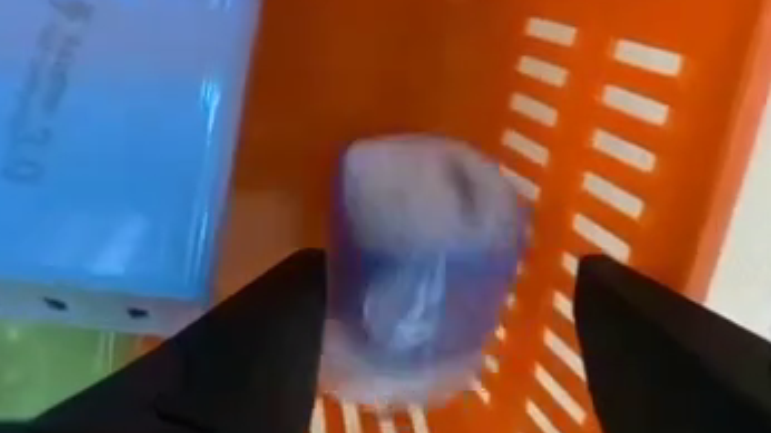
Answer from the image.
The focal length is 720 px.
Prompt: Should a rope on the light-blue charger located at x=30, y=103 be pulled rightwards to centre it in the frame?
Response: yes

Prompt: For a grab at the centre of this view, which way should the robot correct to get the light-blue charger located at x=30, y=103, left or right?
Response: left

